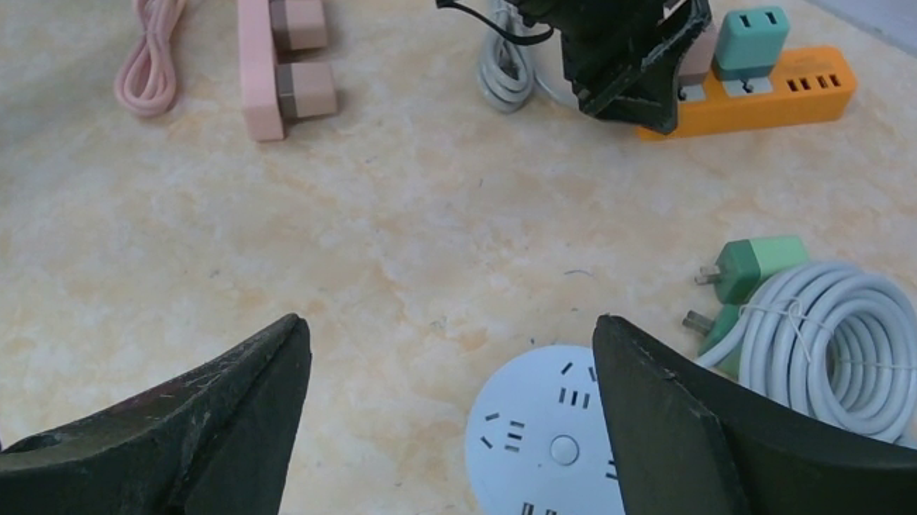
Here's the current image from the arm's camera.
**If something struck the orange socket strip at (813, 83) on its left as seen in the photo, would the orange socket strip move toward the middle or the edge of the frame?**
the edge

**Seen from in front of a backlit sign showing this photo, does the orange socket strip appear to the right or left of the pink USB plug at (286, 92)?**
right

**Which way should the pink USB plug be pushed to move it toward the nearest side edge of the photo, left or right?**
left

